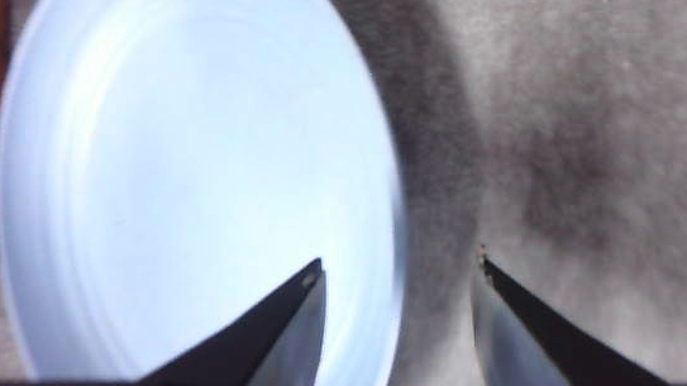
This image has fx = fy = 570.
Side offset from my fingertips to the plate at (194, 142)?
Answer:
Left by 3.0 inches
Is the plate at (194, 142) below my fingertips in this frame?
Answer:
No
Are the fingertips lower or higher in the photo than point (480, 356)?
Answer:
Higher
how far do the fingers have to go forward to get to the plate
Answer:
3.7 inches
